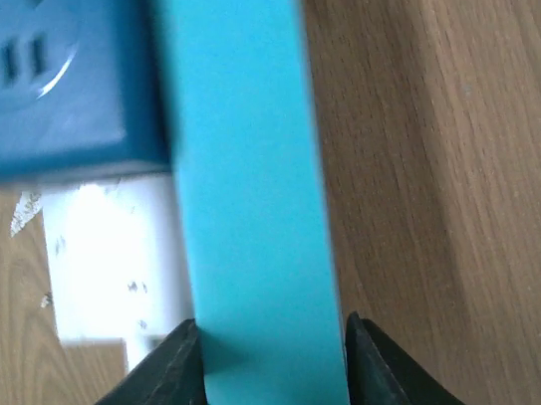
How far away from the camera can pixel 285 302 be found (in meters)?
0.078

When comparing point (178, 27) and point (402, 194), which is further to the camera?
point (402, 194)

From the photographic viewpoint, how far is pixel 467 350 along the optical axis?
120 millimetres

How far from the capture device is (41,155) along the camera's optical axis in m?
0.077

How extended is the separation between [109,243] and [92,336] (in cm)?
2.5

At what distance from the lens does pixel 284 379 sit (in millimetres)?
78

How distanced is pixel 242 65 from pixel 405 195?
69 mm

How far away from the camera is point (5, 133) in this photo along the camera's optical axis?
79 millimetres

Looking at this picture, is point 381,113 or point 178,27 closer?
point 178,27

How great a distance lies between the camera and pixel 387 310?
0.124 metres

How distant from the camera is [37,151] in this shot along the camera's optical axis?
7.7 cm

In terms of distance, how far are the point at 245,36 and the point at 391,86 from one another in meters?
0.061

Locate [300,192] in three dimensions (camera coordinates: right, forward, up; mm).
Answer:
(6, 79, 2)

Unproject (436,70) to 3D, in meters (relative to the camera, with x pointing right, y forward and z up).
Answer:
(0.052, 0.121, 0.041)

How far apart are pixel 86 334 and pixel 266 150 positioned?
0.224 ft

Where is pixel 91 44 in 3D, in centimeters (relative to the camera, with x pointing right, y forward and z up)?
(-3.4, 7.5, 3.0)

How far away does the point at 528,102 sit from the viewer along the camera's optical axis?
0.381ft

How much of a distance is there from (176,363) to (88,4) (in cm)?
7.0

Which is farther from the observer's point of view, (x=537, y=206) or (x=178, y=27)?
(x=537, y=206)

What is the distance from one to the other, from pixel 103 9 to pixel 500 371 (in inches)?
5.65

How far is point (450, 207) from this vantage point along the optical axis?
0.120m

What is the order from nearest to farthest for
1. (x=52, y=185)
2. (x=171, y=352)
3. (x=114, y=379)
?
(x=171, y=352)
(x=52, y=185)
(x=114, y=379)

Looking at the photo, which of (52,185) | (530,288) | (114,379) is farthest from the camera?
(114,379)
